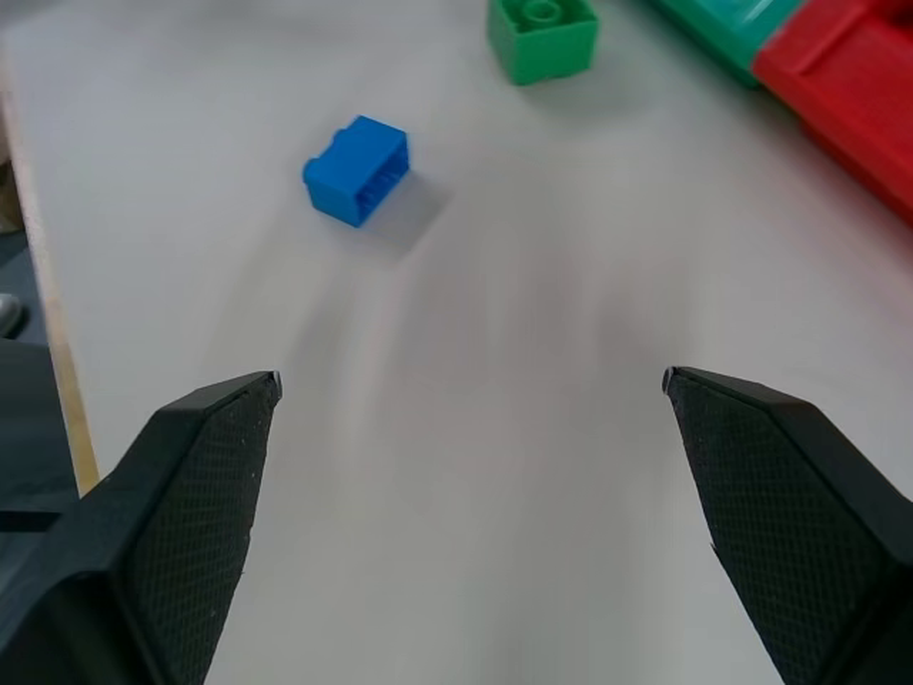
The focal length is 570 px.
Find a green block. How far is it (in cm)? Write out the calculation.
Position in the image: (544, 39)
Edge pixels: (491, 42), (594, 42)
Size in the image = 594 − 491 = 103 px
True size ≈ 3.8 cm
Depth = focal length × true size ÷ size in the image = 570 × 3.8 ÷ 103 = 21.0 cm
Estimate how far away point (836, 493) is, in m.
0.062
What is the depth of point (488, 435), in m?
0.148
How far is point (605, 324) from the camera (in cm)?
16.3
